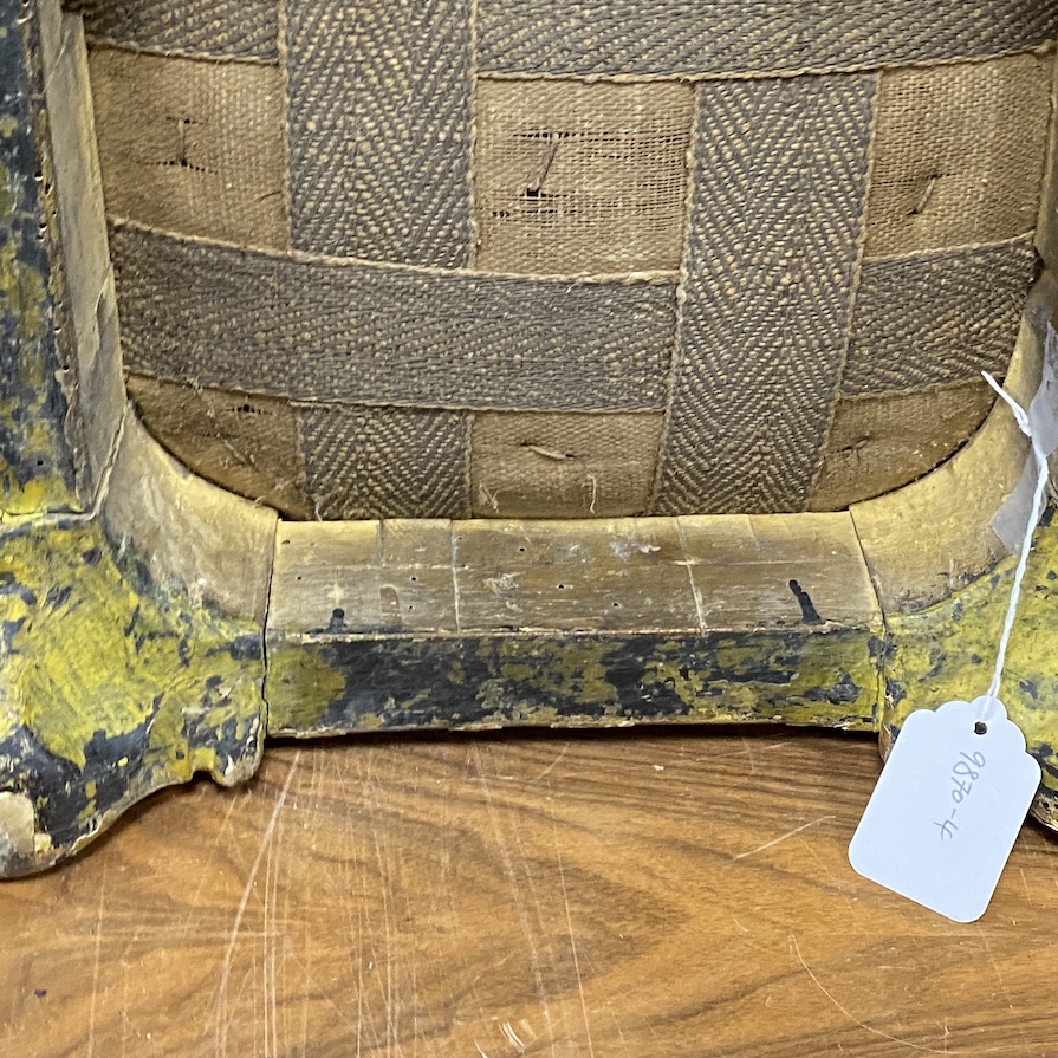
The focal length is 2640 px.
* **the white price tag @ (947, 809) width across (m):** 0.031
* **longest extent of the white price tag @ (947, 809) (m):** 0.046
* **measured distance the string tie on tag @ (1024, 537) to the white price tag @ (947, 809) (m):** 0.060
